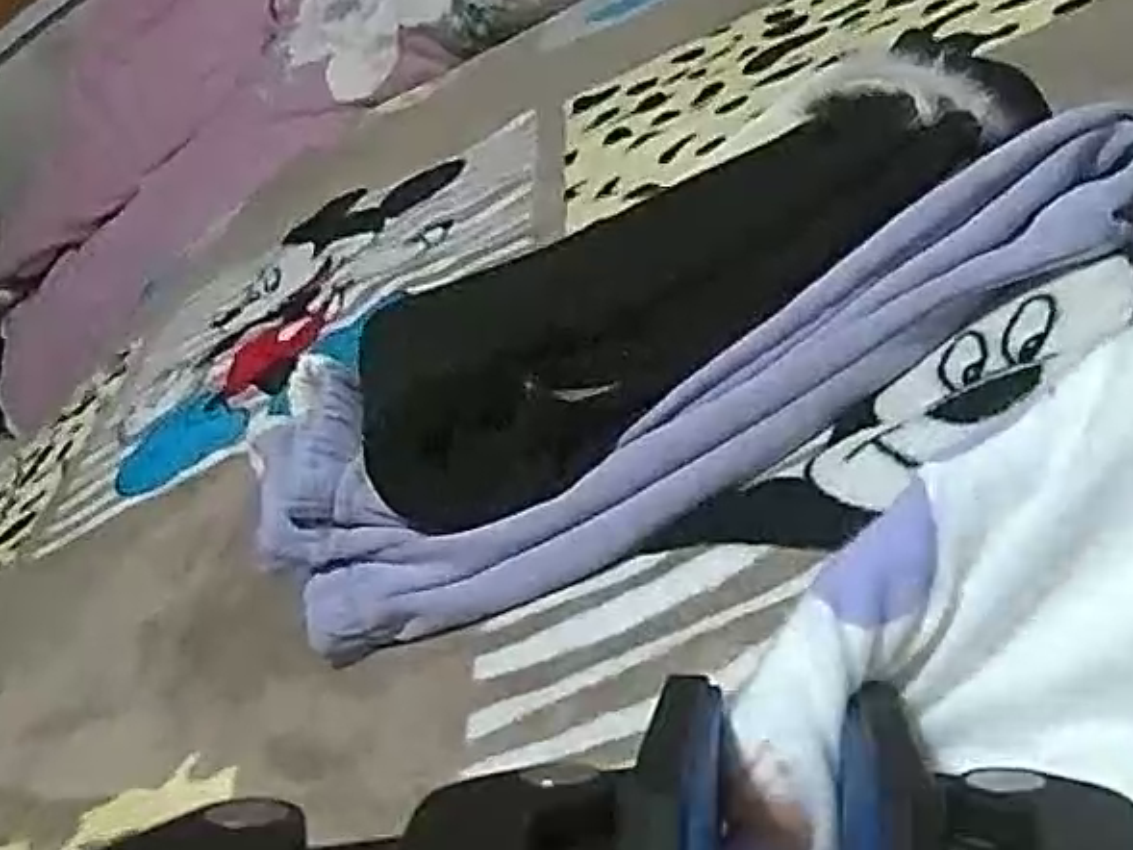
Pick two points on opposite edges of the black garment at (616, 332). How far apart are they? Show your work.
Physical span ≈ 17.6 cm
Opposite edges: (363, 450), (936, 185)
Span in the image = √((936 - 363)² + (450 - 185)²) = 631 px
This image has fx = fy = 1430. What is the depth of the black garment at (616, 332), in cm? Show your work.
Depth = focal length · physical span / span in the image = 1430 · 17.6 / 631 = 39.9 cm
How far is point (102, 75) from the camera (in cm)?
137.3
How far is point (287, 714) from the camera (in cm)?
37.3
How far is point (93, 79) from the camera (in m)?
1.384
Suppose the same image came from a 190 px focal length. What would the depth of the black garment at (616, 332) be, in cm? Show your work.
Depth = focal length · physical span / span in the image = 190 · 17.6 / 631 = 5.3 cm
